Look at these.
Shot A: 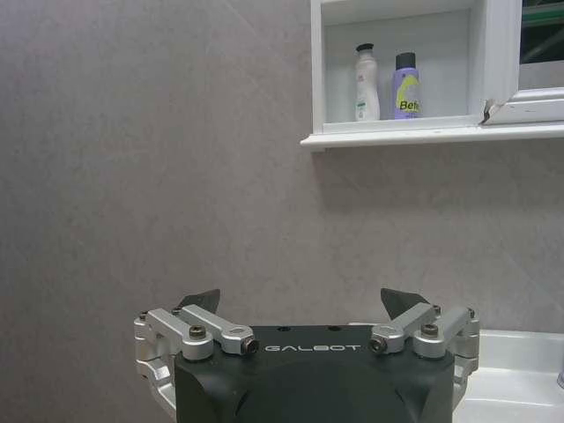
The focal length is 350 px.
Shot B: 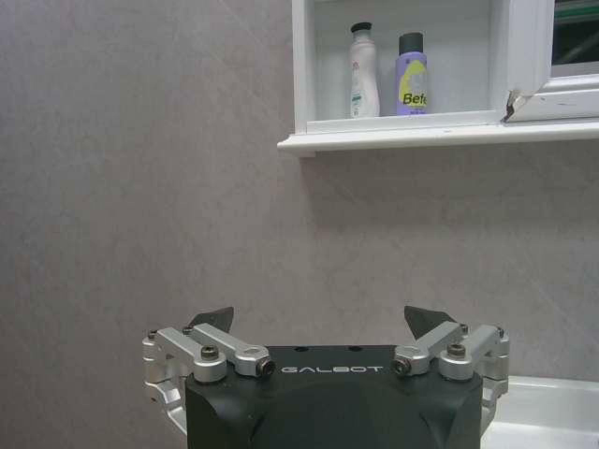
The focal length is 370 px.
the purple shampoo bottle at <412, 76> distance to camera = 52.2 cm
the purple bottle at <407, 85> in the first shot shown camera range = 61.1 cm
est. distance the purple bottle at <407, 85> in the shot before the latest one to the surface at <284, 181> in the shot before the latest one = 29.7 cm
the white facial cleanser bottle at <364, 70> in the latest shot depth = 54.8 cm
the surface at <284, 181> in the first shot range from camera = 73.4 cm
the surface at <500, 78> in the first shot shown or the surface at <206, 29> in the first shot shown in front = the surface at <500, 78> in the first shot shown
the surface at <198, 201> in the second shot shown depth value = 68.1 cm
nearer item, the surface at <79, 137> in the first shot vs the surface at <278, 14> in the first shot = the surface at <278, 14> in the first shot
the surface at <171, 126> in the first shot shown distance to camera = 78.9 cm
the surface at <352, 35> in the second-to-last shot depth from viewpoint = 68.2 cm
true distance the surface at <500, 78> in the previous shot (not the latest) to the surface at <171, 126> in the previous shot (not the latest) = 64.3 cm
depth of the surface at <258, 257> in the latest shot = 66.4 cm
